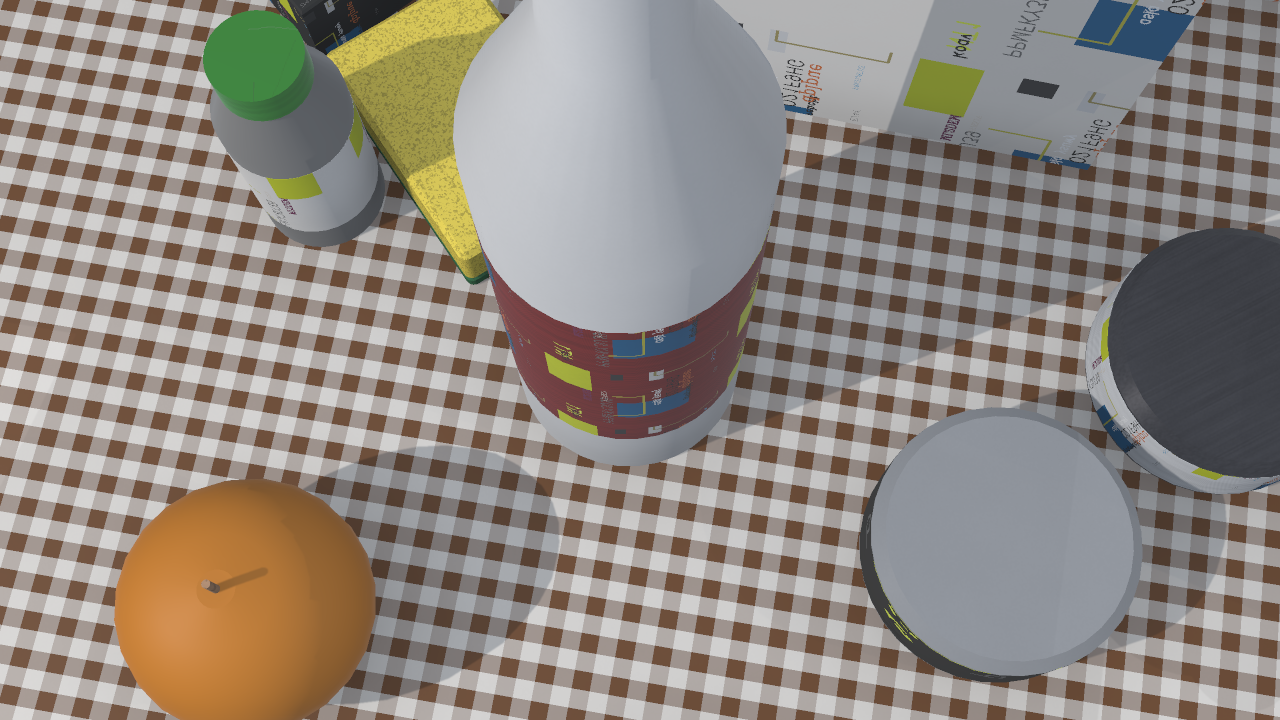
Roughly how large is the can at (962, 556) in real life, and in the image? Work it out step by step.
Physical size ≈ 8.7 cm
Edge pixels: (867, 588), (1131, 500)
Apparent size = √((1131 − 867)² + (588 − 500)²) = 278 px
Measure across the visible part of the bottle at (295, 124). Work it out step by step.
Physical size ≈ 4.1 cm
Edge pixels: (231, 157), (351, 97)
Apparent size = √((351 − 231)² + (157 − 97)²) = 134 px
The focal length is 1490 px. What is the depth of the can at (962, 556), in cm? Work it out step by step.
Distance = focal length × physical size / apparent size = 1490 × 8.7 / 278 = 46.6 cm
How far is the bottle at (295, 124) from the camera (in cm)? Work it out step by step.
Distance = focal length × physical size / apparent size = 1490 × 4.1 / 134 = 45.6 cm
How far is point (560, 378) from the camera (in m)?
0.418
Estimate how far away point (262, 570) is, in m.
0.427
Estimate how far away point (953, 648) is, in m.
0.456
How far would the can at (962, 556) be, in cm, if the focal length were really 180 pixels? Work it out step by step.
Distance = focal length × physical size / apparent size = 180 × 8.7 / 278 = 5.6 cm
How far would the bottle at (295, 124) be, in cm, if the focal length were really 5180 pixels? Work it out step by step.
Distance = focal length × physical size / apparent size = 5180 × 4.1 / 134 = 158.5 cm
